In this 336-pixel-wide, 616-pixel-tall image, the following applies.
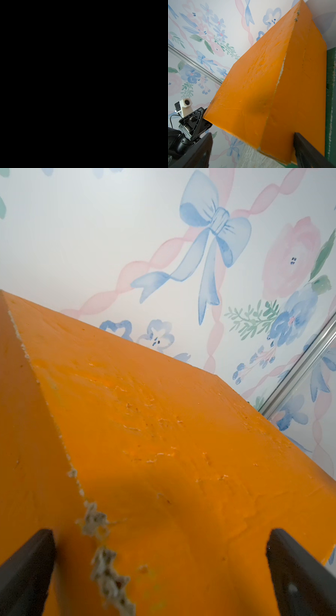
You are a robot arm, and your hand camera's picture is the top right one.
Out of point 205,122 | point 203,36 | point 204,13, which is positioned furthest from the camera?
point 203,36

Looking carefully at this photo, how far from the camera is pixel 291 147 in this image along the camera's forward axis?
0.299ft

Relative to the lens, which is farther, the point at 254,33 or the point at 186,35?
the point at 186,35

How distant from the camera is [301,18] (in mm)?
162

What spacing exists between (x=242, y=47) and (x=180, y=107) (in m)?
0.33

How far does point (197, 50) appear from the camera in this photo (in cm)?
61.4

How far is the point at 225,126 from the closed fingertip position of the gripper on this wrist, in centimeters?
5.9

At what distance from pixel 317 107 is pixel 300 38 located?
0.340 ft

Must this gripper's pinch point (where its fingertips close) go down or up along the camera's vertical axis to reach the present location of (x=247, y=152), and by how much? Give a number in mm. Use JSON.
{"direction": "down", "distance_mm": 460}

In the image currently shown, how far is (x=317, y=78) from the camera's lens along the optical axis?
6.11 inches

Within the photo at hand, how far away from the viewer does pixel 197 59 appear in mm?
705

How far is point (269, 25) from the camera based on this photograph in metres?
0.31

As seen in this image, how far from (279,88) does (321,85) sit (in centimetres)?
10.9

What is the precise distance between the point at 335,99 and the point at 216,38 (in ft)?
1.64

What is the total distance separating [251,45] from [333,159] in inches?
15.68

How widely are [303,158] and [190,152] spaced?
8.9cm

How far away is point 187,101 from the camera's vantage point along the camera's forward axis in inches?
14.43

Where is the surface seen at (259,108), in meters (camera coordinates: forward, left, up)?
(0.100, -0.008, -0.024)

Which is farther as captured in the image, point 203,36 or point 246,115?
point 203,36

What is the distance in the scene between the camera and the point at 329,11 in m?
0.22

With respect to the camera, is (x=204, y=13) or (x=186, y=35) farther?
(x=186, y=35)

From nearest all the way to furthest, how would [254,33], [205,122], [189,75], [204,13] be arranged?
[205,122] < [254,33] < [204,13] < [189,75]

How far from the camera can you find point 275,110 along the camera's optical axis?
0.298 ft

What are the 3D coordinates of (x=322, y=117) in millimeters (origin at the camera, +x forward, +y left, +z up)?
(140, -107, -48)

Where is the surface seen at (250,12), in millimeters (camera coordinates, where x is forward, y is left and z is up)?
(305, 6, 216)

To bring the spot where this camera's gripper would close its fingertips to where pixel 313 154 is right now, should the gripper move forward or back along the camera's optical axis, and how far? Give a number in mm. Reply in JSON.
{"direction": "back", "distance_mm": 30}

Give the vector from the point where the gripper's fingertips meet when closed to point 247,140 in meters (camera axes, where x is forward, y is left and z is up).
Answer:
(-0.007, 0.008, 0.002)
